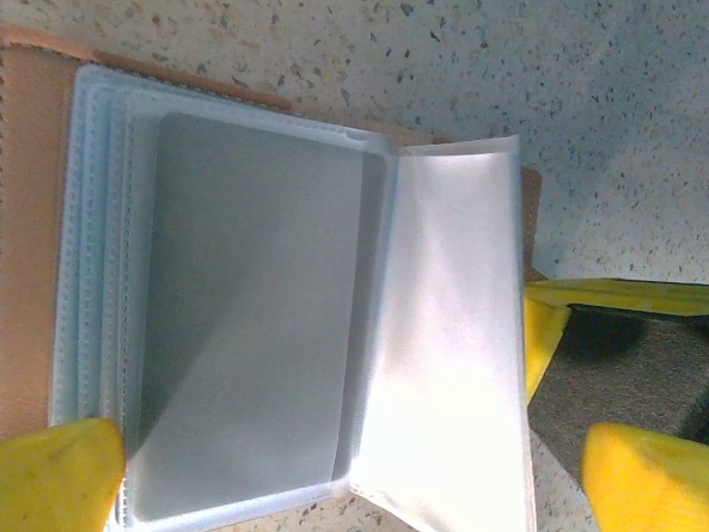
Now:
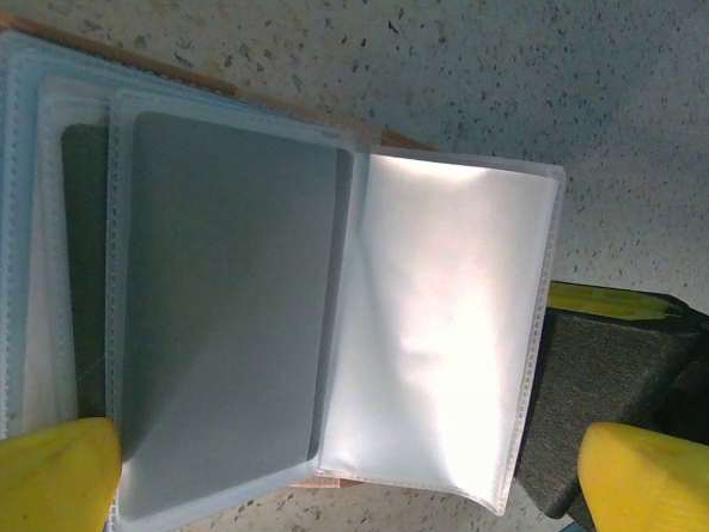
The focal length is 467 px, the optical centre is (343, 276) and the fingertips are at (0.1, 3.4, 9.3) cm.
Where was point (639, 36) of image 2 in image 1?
[688, 23]
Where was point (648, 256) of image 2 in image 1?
out of view
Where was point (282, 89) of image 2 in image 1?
[332, 103]
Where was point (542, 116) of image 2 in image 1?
[588, 112]
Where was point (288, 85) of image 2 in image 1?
[337, 99]
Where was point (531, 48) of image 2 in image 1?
[574, 45]
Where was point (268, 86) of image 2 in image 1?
[318, 101]
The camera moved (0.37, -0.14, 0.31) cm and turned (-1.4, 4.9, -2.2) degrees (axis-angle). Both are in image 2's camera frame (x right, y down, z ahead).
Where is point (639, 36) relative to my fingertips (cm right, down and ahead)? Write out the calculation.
Same point in image 1: (688, 23)
Lens distortion: small
Without the rotation = (688, 23) rotated by (1.4, -4.9, 2.2) degrees = (643, 35)
Disparity in x = 643 - 639 = 4 px, too small to triangulate
Depth by eye ~ 21.8 cm
Right of the camera ~ 14.0 cm
Down from the camera ~ -11.4 cm
From the fingertips = (right, down, depth) - fingertips = (14.0, -11.4, 21.8) - (0.1, 3.4, 9.3) = (13.9, -14.8, 12.5) cm
If I closed now, would that point be between the fingertips? no
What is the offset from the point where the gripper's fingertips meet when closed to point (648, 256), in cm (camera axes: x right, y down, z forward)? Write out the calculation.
Same point in image 1: out of view, so can't triangulate
Depth by eye ~ 27.2 cm
Right of the camera ~ 18.0 cm
Down from the camera ~ -1.2 cm
From the fingertips = (right, down, depth) - fingertips = (18.0, -1.2, 27.2) - (0.1, 3.4, 9.3) = (17.9, -4.6, 17.9) cm
If I closed now, would that point be between the fingertips? no
